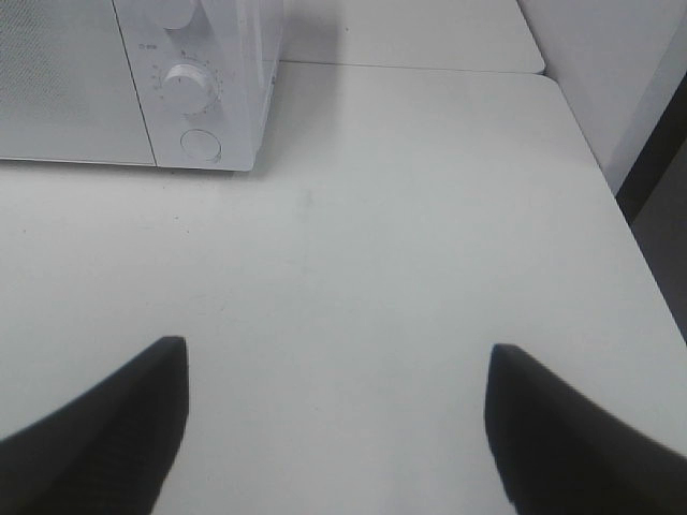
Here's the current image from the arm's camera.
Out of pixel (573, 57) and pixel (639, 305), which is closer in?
pixel (639, 305)

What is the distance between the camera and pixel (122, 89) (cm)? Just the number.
44.3

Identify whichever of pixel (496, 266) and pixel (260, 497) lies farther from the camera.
pixel (496, 266)

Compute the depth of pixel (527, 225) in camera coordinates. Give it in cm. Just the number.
48.6

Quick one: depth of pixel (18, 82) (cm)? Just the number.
43.7

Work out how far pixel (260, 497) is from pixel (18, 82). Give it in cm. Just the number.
37.0

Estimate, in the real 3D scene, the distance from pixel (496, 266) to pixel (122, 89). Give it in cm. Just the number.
34.2

